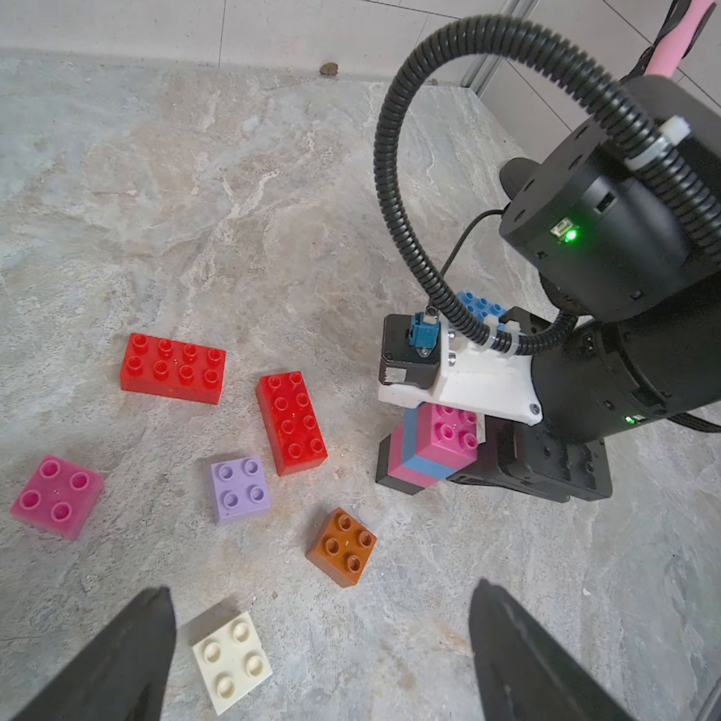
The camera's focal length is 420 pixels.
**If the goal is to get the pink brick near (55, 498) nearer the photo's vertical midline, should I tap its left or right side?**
left

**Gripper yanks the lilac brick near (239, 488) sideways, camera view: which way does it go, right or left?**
right

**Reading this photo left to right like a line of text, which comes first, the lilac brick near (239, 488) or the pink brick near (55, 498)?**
the pink brick

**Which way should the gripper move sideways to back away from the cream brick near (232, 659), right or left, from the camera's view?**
right

